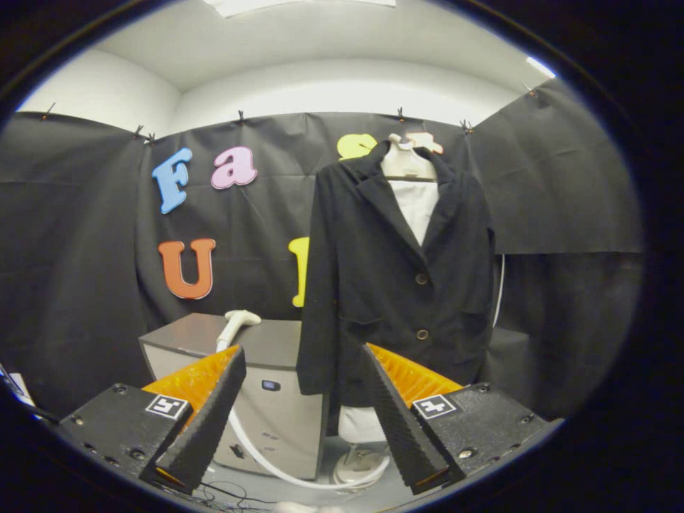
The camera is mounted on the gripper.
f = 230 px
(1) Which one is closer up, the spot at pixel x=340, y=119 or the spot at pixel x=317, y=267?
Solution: The spot at pixel x=317, y=267 is closest.
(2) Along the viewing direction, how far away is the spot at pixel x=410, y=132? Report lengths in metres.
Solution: Roughly 0.952 metres.
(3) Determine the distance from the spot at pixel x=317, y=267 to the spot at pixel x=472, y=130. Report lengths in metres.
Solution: Just about 1.189 metres.
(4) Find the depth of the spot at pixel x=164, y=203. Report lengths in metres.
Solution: That's 0.848 metres.
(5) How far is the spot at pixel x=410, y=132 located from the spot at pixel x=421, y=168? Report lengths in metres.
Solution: Roughly 0.656 metres in a straight line.
